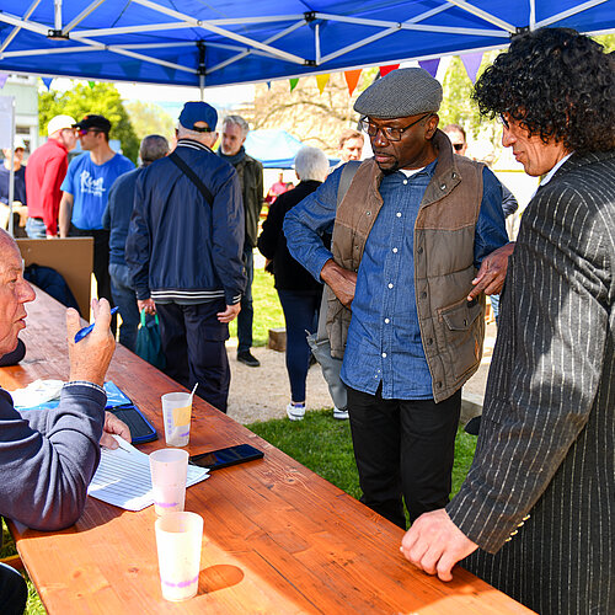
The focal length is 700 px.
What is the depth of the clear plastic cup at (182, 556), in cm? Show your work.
Opposite edges: (177, 511), (177, 602)
True span ≈ 16.0 cm
Span in the image = 602 − 511 = 91 px
Distance = focal length × true span ÷ span in the image = 700 × 16.0 ÷ 91 = 123.1 cm
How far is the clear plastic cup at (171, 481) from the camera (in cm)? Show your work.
Opposite edges: (167, 448), (174, 511)
True span ≈ 13.9 cm
Span in the image = √((174 − 167)² + (511 − 448)²) = 63 px
Distance = focal length × true span ÷ span in the image = 700 × 13.9 ÷ 63 = 154.4 cm
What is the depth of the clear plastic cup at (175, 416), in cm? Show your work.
Opposite edges: (177, 392), (177, 447)
True span ≈ 15.9 cm
Span in the image = 447 − 392 = 55 px
Distance = focal length × true span ÷ span in the image = 700 × 15.9 ÷ 55 = 202.4 cm
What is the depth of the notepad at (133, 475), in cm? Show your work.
Opposite edges: (101, 449), (198, 483)
True span ≈ 25.9 cm
Span in the image = √((198 − 101)² + (483 − 449)²) = 103 px
Distance = focal length × true span ÷ span in the image = 700 × 25.9 ÷ 103 = 176.0 cm
